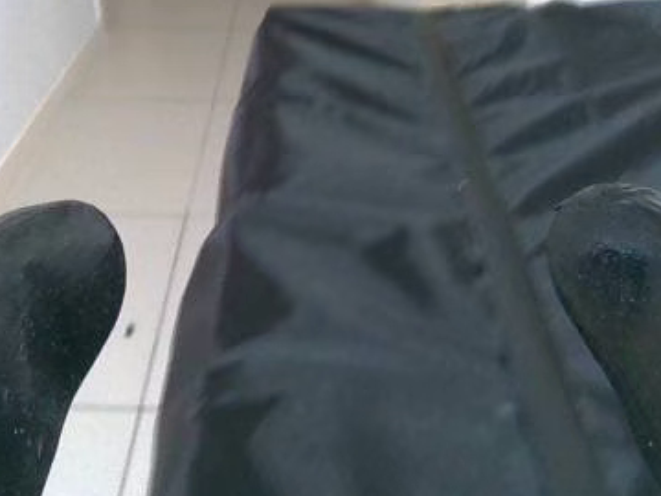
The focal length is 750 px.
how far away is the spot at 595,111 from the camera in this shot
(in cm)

The distance from the camera to the spot at 595,111 comes out to 40 centimeters.

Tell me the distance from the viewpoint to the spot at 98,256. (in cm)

In camera coordinates, the spot at 98,256 has a depth of 9 centimeters.

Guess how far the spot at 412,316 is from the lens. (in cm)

Relative to the camera, the spot at 412,316 sits at a depth of 29 centimeters.

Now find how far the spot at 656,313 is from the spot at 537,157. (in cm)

The actual distance between the spot at 537,157 and the spot at 656,313 is close to 30 centimeters.

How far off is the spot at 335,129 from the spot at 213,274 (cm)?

The spot at 335,129 lies at a distance from the spot at 213,274 of about 12 centimeters.

